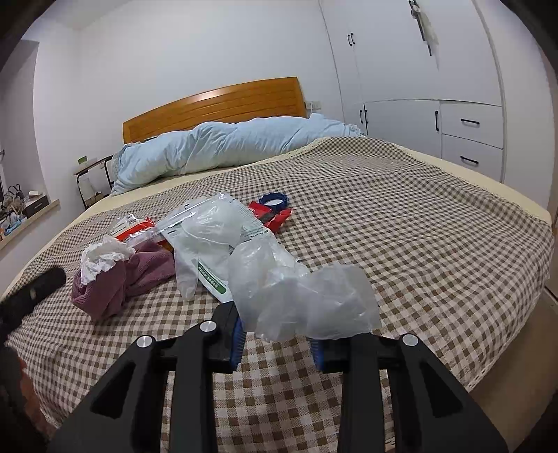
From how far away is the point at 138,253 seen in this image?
0.229 meters

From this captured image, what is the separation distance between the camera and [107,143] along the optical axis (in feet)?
5.064

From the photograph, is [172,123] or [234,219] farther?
[172,123]

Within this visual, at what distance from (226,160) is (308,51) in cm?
172.9

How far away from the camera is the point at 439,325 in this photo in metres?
0.125

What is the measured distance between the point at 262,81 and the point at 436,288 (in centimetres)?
206.1

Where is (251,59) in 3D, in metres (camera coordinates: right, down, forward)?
(-0.243, -1.616, 1.541)

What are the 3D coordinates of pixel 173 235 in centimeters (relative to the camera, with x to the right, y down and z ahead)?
(-12.7, 0.5, 24.1)

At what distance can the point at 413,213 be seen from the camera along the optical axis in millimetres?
293

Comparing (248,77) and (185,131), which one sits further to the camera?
(248,77)

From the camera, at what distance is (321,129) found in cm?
83.3

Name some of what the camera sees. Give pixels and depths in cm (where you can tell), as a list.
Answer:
- checked bedspread (401, 223): 27.2 cm
- crumpled clear plastic bag (307, 296)

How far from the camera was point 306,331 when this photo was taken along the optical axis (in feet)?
0.231

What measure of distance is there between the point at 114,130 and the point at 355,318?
2.440 metres

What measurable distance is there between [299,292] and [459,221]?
0.322 meters

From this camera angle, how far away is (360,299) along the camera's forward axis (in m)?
0.067

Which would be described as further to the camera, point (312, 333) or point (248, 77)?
point (248, 77)

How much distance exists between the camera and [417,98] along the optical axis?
0.919 metres
